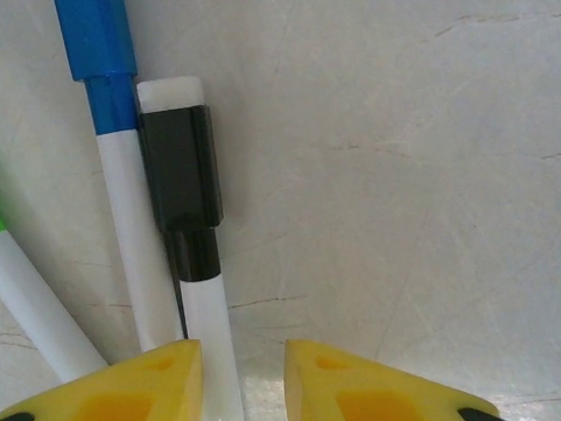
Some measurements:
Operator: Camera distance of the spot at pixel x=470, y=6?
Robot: 90 mm
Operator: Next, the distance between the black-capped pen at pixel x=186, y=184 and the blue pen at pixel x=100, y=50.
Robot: 30 mm
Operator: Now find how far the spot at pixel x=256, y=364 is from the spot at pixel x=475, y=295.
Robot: 50 mm
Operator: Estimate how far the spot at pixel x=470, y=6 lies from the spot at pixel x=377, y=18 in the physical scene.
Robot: 18 mm
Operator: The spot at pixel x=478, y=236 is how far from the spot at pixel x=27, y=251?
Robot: 99 mm
